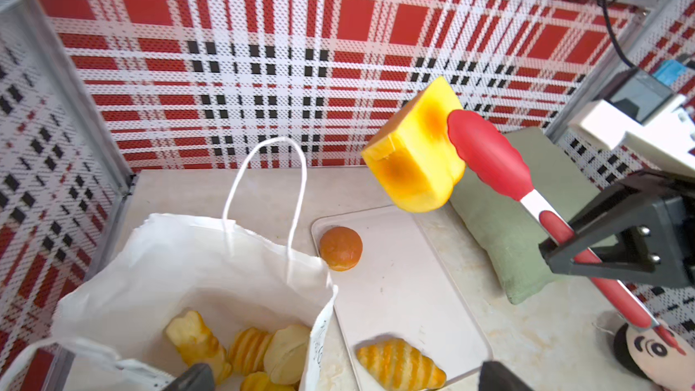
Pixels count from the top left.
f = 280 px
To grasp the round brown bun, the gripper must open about 9.0 cm.
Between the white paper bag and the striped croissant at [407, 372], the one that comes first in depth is the white paper bag.
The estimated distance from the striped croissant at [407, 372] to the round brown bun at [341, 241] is 25.2 cm.
